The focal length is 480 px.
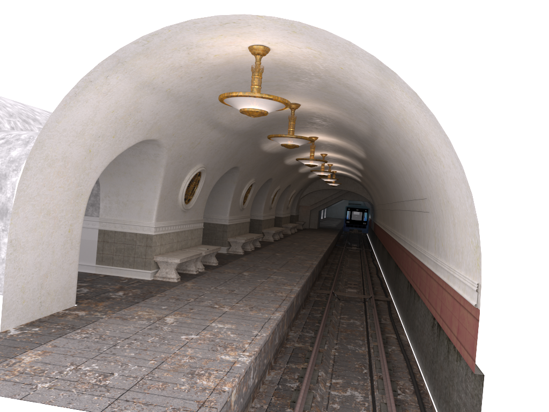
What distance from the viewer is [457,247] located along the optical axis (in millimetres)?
6183

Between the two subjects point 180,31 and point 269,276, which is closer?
point 180,31

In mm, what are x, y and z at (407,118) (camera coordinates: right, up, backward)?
(1770, 1157, -6315)

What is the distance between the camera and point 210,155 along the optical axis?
11.8 meters

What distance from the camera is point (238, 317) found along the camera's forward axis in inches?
302

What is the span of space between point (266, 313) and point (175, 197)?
4202mm

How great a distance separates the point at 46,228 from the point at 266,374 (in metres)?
4.17

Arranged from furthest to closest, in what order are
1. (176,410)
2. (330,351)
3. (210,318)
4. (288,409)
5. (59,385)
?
(330,351)
(210,318)
(288,409)
(59,385)
(176,410)

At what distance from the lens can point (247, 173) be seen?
1623 cm

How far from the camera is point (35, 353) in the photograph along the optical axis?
5.32 metres

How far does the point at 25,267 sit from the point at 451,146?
553cm

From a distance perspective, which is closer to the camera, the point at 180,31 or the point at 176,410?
the point at 176,410

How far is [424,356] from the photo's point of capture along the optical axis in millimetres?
8768

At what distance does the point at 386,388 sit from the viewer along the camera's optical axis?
7.59m

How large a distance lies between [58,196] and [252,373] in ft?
12.0

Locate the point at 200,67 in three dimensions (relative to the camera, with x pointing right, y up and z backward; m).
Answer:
(-1.11, 2.07, -7.12)

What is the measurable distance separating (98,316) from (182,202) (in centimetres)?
473

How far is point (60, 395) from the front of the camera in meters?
4.33

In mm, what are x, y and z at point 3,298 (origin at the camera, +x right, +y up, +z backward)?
(-3388, -1150, -5944)

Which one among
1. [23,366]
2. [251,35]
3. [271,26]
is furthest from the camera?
[251,35]

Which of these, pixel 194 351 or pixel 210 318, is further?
pixel 210 318

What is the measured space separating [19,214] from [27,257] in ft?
2.09

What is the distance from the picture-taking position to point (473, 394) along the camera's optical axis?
5315 mm
